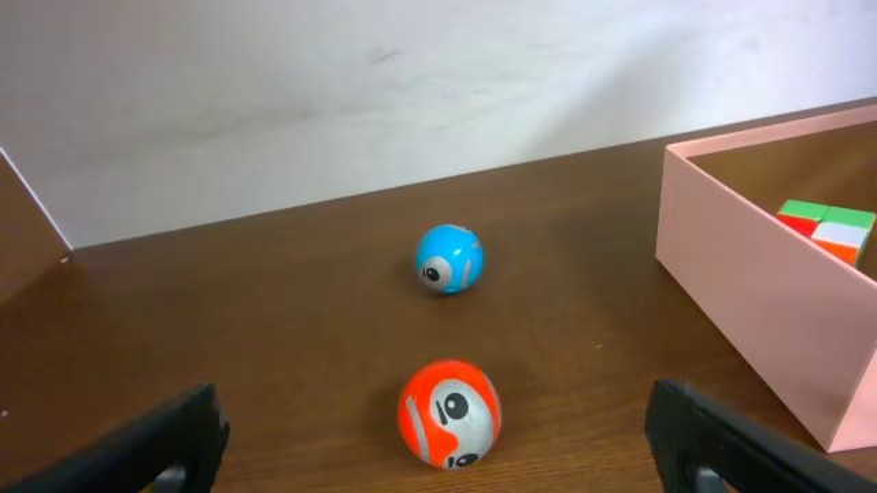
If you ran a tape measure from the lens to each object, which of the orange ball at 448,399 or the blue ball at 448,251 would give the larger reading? the blue ball
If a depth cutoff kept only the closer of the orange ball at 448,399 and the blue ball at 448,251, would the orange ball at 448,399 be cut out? no
